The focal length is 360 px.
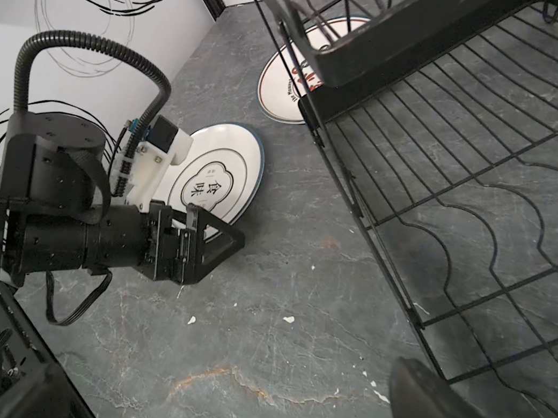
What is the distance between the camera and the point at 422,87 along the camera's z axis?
1.428 ft

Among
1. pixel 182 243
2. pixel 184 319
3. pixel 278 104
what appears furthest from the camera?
pixel 278 104

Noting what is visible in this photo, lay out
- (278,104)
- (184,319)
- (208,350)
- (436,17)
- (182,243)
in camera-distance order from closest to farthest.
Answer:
(436,17) → (182,243) → (208,350) → (184,319) → (278,104)

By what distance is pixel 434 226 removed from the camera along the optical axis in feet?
1.168

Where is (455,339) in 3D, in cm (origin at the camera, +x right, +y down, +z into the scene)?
(13.0, 9.1, 30.8)

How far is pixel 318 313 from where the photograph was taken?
35.9 centimetres

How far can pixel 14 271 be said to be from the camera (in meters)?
0.268

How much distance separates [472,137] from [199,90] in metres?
0.459

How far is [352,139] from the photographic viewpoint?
0.444m

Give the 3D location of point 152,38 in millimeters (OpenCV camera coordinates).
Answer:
(-281, -352, 731)

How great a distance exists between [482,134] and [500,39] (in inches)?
4.85

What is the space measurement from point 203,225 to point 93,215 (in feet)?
0.315

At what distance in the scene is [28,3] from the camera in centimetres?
53.6

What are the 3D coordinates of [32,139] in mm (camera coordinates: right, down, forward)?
(-176, -47, 232)

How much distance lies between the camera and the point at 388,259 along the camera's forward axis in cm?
35.2

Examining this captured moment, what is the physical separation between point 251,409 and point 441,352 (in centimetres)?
16.6

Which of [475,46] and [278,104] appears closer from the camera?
[475,46]

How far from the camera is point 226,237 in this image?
365 millimetres

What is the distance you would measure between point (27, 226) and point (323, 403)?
27.5 cm

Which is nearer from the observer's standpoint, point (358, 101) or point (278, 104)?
point (358, 101)

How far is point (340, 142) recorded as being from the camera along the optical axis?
0.450 meters

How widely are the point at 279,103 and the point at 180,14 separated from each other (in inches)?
16.95

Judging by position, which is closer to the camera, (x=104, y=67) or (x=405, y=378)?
(x=405, y=378)
